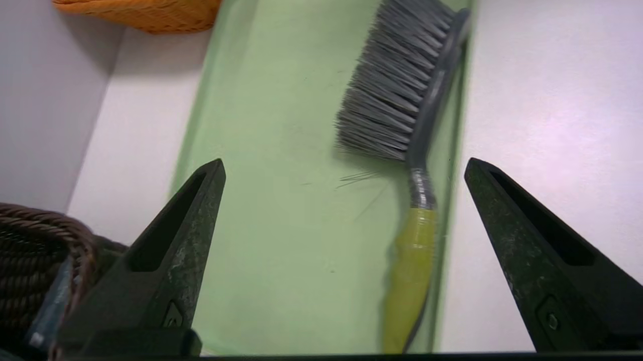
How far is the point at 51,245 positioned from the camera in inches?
13.99

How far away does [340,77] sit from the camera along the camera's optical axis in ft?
1.003

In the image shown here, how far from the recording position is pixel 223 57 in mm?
360

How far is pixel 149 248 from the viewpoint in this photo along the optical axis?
0.263ft

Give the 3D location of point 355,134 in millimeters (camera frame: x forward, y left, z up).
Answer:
(255, -29, 34)

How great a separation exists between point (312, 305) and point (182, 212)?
0.200 m

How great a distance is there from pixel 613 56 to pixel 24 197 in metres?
0.562

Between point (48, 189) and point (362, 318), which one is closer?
point (362, 318)

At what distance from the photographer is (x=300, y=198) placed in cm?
29.0

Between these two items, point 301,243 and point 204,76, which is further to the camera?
point 204,76

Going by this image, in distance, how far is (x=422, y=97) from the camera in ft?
0.797

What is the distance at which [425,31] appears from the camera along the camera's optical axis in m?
0.253

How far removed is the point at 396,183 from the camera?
267mm

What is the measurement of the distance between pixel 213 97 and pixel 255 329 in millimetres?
239

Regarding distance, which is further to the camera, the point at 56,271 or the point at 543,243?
the point at 56,271

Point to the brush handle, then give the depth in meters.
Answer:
[409, 265], 0.226 meters

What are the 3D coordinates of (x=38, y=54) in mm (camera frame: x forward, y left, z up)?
(348, 303, 134)

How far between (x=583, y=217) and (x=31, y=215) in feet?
1.357
